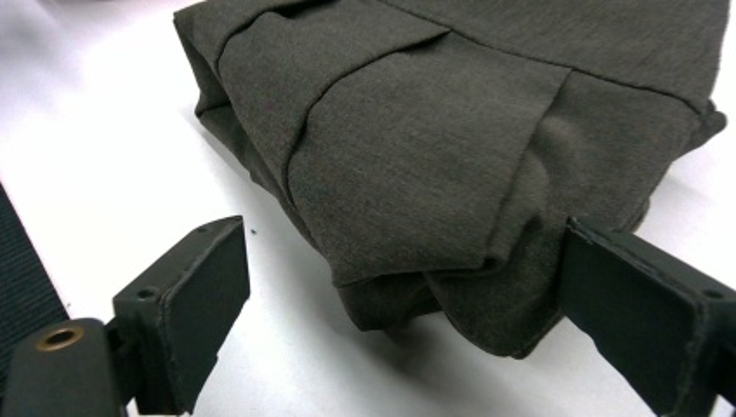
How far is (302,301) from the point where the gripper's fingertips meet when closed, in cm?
5.8

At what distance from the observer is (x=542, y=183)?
3.45 inches

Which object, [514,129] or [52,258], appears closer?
[514,129]

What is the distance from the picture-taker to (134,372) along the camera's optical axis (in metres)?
0.061

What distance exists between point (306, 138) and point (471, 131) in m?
0.042

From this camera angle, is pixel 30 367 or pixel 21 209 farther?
pixel 21 209

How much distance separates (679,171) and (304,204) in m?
0.193

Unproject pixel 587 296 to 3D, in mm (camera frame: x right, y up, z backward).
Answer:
(47, -19, -81)

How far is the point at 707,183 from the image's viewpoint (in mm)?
180

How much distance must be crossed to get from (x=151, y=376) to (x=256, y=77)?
0.299ft

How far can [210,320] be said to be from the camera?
0.249 ft

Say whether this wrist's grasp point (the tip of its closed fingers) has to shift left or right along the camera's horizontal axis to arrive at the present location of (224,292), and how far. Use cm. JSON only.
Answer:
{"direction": "left", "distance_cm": 4.0}

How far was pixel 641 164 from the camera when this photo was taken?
0.090 meters

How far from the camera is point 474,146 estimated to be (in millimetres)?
85

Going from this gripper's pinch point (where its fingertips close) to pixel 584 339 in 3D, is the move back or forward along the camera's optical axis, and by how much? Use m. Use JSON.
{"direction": "forward", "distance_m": 0.025}

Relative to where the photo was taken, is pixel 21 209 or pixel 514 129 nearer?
pixel 514 129

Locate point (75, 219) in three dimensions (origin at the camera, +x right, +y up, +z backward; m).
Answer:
(-0.133, -0.005, -0.171)

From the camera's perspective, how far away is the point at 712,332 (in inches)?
2.37

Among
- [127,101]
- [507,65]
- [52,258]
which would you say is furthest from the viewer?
[127,101]

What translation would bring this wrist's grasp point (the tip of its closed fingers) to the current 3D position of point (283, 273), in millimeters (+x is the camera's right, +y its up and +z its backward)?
(-43, -20, -43)

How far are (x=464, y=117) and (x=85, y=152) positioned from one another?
0.201m

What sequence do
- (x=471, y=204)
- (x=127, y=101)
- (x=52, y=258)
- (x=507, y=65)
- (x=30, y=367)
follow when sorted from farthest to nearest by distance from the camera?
(x=127, y=101) → (x=52, y=258) → (x=507, y=65) → (x=471, y=204) → (x=30, y=367)

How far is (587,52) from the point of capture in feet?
0.330

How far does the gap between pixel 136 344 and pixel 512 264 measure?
0.075 metres

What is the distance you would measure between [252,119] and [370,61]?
4.2 centimetres

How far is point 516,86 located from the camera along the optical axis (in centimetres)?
9.8

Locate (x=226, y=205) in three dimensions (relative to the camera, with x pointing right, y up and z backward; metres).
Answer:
(-0.065, 0.001, -0.175)
